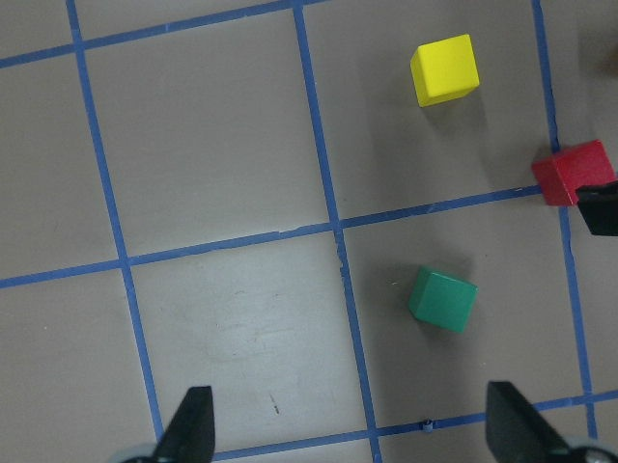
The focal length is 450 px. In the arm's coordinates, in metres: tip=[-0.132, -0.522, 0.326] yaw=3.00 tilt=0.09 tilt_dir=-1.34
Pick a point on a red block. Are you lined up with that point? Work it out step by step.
Red block: at (582, 164)
Where the gripper would land: (335, 276)
Error right in the image ≈ 0.234 m
Error up in the image ≈ 0.109 m
Image right, in the arm's axes = (cos(yaw), sin(yaw)) = (cos(3.00), sin(3.00)) = (-0.990, 0.141)
Image up, in the arm's axes = (-sin(yaw), cos(yaw)) = (-0.141, -0.990)
Move = error right × image right + error up × image up = 0.234 × (-0.990, 0.141) + 0.109 × (-0.141, -0.990) = (-0.247, -0.075) m
Target = tip + move = (-0.132, -0.522) + (-0.247, -0.075) = (-0.379, -0.597) m
Distance to move = √((-0.247)² + (-0.075)²) = 0.258 m
Lined up (within 0.02 m)? 0.258 ≥ 0.02, so no
